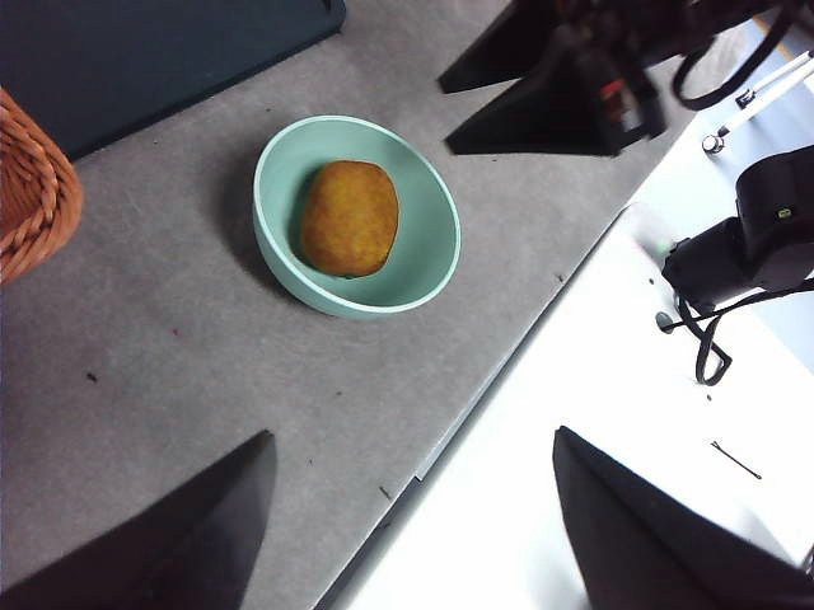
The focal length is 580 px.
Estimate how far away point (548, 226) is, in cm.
46.3
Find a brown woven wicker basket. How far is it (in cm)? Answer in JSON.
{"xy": [41, 189], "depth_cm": 23.5}
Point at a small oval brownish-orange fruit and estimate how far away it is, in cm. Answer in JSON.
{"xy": [349, 225], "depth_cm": 31.9}
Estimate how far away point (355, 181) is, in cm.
32.6
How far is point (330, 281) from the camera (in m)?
0.35
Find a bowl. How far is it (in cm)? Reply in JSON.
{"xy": [416, 272], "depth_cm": 34.4}
